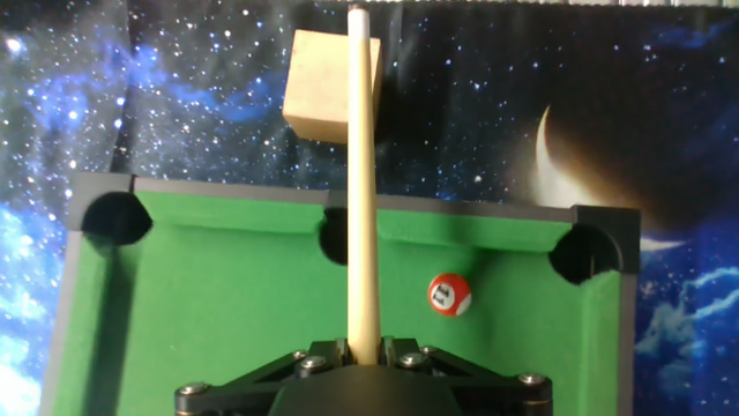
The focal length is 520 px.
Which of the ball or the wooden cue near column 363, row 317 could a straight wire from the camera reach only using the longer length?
The ball
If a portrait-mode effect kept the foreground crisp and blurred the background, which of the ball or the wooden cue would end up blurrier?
The ball
